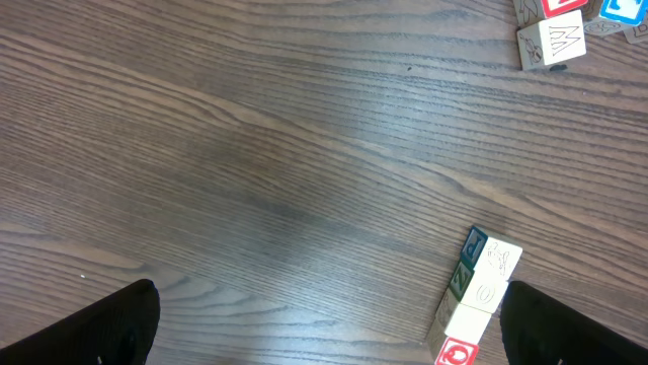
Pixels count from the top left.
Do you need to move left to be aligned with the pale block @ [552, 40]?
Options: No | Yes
No
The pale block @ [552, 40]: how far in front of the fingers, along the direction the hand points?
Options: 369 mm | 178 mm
178 mm
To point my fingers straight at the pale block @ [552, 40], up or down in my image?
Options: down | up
up
